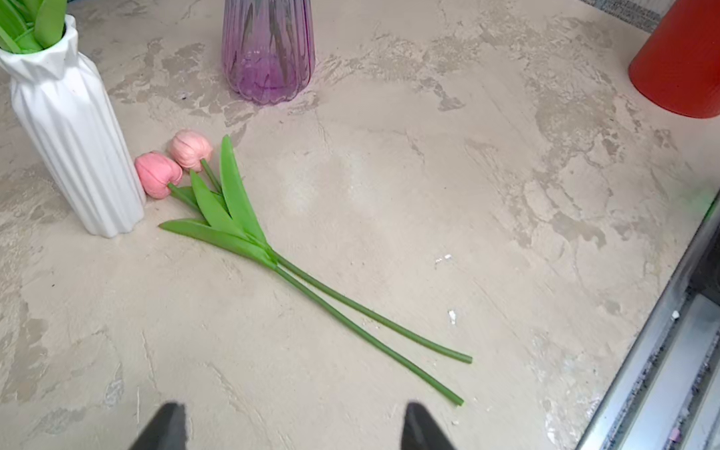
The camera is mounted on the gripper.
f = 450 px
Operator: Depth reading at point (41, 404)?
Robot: Approx. 30.6 cm
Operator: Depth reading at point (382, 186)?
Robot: Approx. 44.9 cm
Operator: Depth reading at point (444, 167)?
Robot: Approx. 47.4 cm
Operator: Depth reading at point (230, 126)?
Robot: Approx. 46.4 cm
